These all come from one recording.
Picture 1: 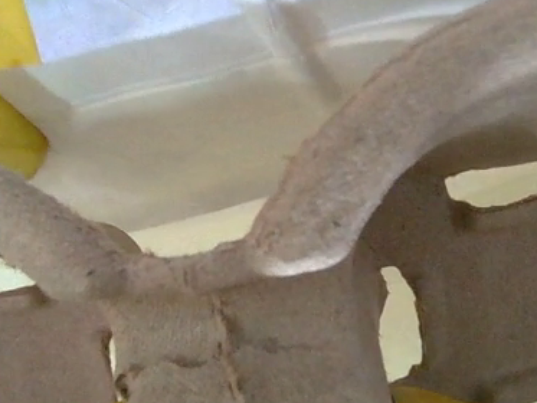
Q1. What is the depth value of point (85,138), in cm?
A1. 11.1 centimeters

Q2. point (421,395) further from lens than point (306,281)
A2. yes

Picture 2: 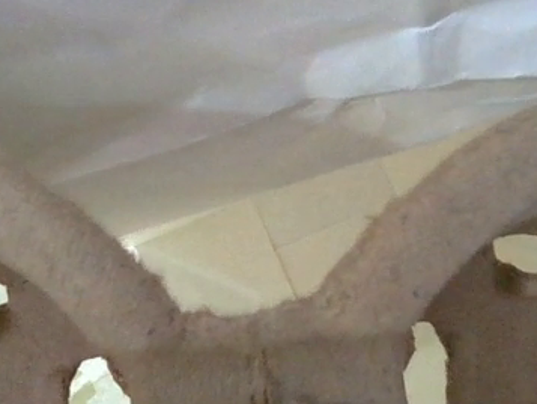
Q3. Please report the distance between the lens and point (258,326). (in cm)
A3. 6.5 centimeters

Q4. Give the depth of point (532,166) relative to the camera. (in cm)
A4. 6.6 centimeters

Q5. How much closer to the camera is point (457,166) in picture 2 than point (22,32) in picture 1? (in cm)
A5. 4.0 centimeters

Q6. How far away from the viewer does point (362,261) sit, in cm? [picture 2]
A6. 6.4 centimeters

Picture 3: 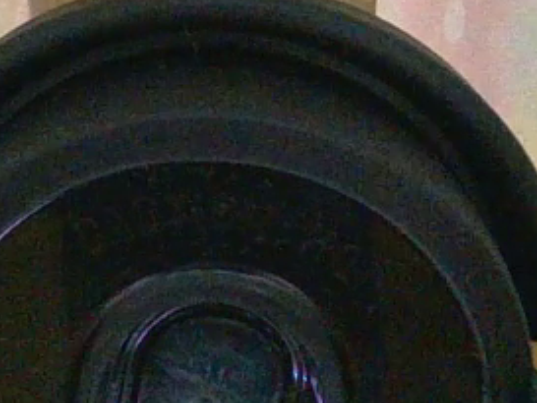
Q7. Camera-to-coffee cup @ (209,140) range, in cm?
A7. 7.1 centimeters

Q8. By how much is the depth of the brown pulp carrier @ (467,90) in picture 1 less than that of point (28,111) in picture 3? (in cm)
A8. 2.5 centimeters

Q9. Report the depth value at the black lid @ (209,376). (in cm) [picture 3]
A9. 8.2 centimeters

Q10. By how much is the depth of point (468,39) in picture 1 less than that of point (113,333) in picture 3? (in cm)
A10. 2.3 centimeters

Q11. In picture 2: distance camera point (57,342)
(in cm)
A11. 9.6 centimeters

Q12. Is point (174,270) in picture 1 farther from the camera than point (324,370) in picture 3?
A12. no

